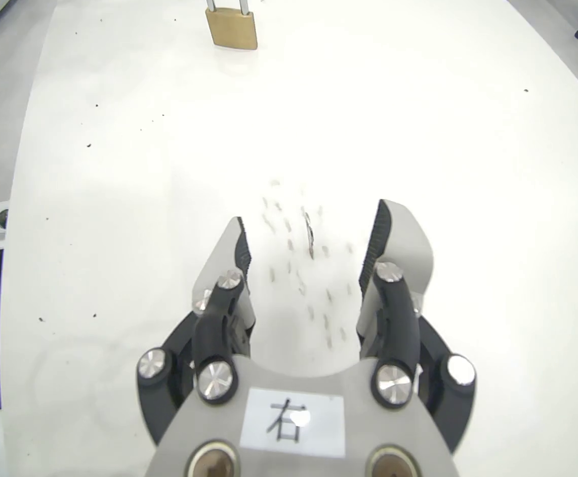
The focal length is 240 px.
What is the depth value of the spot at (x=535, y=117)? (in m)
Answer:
Roughly 0.197 m.
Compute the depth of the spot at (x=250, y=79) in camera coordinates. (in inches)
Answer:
Depth: 8.4 in.
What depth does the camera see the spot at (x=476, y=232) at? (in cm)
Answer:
16.6 cm from the camera.
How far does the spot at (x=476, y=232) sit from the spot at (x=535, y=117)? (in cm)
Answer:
Best guess: 14.5 cm.
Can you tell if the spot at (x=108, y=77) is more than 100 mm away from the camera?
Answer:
yes
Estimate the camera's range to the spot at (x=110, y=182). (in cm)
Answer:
I'd estimate 18.6 cm.
